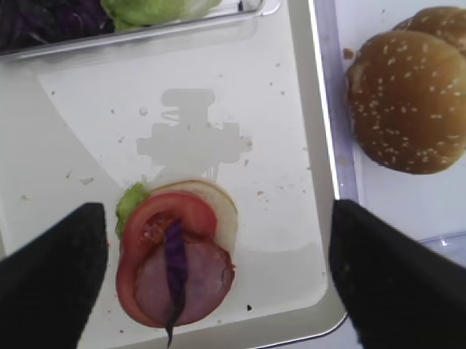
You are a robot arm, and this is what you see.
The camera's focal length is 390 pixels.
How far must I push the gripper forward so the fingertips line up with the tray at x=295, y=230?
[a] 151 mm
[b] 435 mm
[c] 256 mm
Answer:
a
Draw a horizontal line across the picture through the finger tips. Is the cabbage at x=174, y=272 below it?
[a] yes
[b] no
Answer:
a
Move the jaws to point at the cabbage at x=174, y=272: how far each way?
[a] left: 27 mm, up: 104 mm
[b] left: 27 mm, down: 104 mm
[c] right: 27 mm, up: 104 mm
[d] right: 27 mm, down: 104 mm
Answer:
b
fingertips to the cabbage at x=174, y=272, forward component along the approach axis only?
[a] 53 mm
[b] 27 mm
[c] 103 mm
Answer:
c
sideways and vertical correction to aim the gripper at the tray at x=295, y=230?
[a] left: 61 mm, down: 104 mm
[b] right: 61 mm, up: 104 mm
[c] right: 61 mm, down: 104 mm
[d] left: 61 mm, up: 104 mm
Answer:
c
